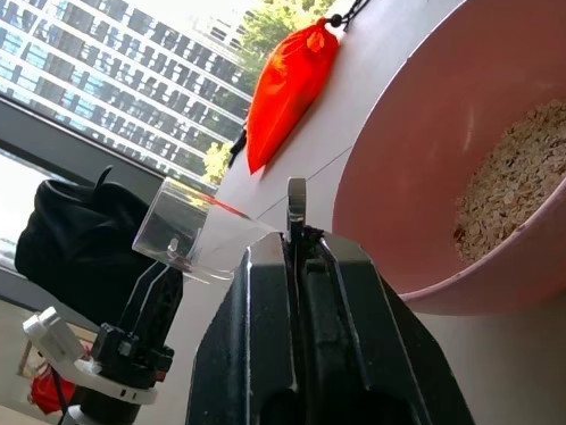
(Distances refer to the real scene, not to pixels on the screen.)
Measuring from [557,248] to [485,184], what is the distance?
0.09 m

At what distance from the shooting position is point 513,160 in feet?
0.64

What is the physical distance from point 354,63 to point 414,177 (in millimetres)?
300

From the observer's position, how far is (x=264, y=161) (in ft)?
2.03

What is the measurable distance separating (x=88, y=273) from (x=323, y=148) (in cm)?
72.8

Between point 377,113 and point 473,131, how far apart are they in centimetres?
4.3

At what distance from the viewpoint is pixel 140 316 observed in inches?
13.71

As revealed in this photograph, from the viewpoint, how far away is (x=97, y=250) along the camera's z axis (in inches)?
38.06

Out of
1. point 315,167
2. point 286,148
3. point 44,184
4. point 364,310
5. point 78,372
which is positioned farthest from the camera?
point 44,184

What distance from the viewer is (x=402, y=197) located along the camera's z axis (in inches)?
8.59

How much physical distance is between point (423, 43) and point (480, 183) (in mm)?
67

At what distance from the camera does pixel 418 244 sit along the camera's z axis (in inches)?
8.38

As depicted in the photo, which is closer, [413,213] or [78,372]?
[413,213]

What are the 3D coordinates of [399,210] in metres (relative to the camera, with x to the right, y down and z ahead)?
(0.054, -0.001, 0.217)

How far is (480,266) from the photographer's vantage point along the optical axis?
4.64 inches

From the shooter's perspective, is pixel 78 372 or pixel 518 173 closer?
pixel 518 173

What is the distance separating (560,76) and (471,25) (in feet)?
0.13

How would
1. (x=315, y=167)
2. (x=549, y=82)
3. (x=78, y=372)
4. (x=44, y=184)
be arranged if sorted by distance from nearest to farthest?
(x=549, y=82) < (x=78, y=372) < (x=315, y=167) < (x=44, y=184)

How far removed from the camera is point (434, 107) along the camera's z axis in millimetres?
210

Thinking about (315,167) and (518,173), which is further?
(315,167)

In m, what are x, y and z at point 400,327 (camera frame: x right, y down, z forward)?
(0.017, 0.017, 0.068)

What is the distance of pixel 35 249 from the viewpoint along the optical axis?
100.0 centimetres

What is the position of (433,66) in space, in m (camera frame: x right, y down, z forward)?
(0.066, -0.065, 0.205)
